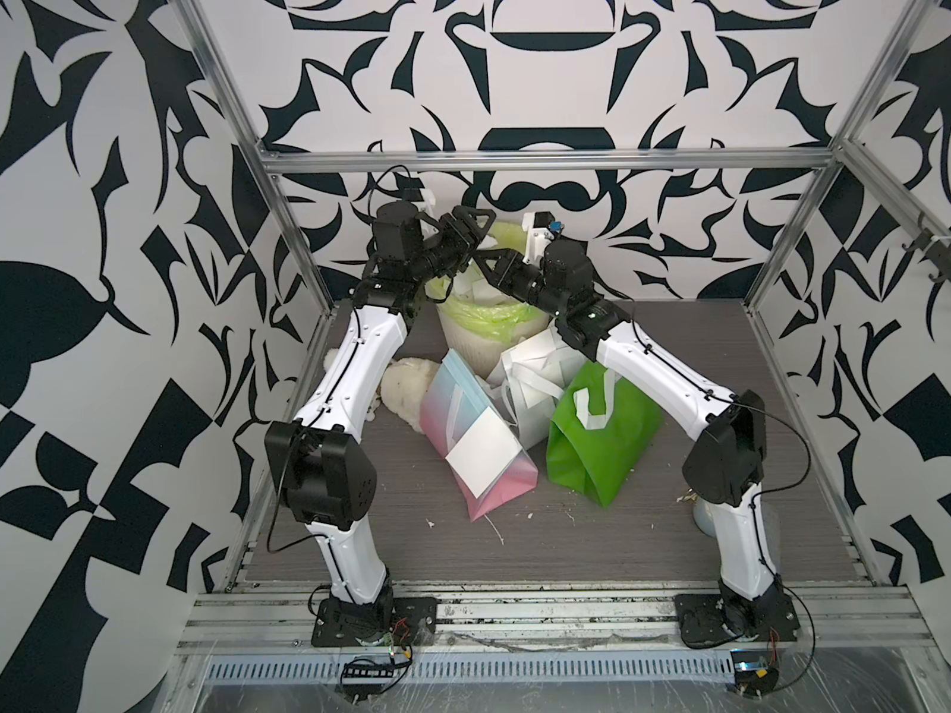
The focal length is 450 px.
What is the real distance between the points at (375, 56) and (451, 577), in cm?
95.2
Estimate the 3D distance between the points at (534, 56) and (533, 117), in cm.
11.3
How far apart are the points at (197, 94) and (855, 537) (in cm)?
149.1
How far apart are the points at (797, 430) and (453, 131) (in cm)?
101.0
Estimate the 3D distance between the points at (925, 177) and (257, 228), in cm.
128.8
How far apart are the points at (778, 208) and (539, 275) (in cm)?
73.2
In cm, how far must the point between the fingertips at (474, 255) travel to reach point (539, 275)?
14.1
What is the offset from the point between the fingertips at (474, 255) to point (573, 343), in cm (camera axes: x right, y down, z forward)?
15.5, 15.4, -12.7
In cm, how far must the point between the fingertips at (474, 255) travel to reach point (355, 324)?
27.7
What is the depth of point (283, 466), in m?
0.481
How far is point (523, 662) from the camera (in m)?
0.713
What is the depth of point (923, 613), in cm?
76.2
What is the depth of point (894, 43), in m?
0.793
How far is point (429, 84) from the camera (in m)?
0.866
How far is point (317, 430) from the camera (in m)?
0.478
